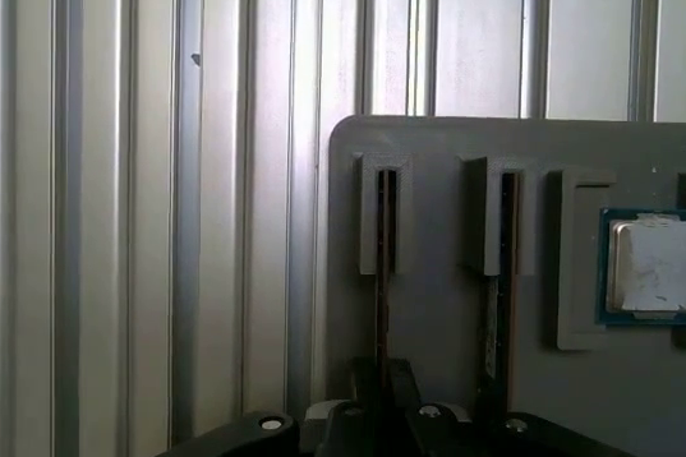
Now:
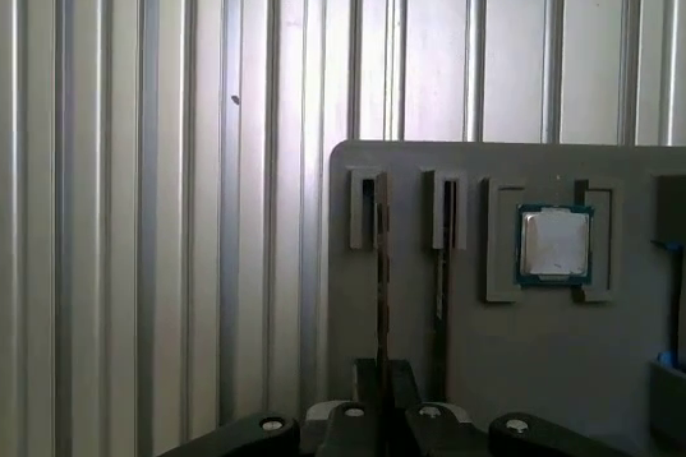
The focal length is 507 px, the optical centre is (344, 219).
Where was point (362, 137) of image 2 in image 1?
[375, 107]
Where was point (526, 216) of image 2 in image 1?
[616, 226]
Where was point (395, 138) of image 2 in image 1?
[422, 109]
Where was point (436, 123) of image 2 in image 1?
[480, 90]
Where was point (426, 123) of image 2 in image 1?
[466, 90]
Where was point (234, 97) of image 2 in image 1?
[194, 56]
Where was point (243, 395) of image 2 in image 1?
out of view
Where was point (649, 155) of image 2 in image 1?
out of view
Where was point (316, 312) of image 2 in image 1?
[310, 360]
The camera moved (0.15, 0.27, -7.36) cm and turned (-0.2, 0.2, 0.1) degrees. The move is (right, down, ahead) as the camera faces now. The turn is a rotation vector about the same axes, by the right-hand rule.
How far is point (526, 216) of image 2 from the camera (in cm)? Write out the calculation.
In image 1: (616, 226)
Lens distortion: small
Corrected for the turn = (616, 226) rotated by (0.2, -0.2, -0.1) degrees = (614, 224)
Disparity in x = 614 - 526 = 88 px
Pixels from centre = 614 - 344 = 270 px
Depth = (focal length · move right - pixels from centre · move ahead) / disparity = (507 · 0.15 - 270 · (-7.36)) / 88 = (76.05 - (-1987.2)) / 88 = 2063.25 / 88 = 23.4 cm
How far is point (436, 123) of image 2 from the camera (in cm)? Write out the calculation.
In image 1: (480, 90)
Lens distortion: small
Corrected for the turn = (480, 90) rotated by (0.2, -0.2, -0.1) degrees = (478, 88)
Disparity in x = 478 - 436 = 42 px
Pixels from centre = 478 - 344 = 134 px
Depth = (focal length · move right - pixels from centre · move ahead) / disparity = (507 · 0.15 - 134 · (-7.36)) / 42 = (76.05 - (-986.24)) / 42 = 1062.29 / 42 = 25.3 cm
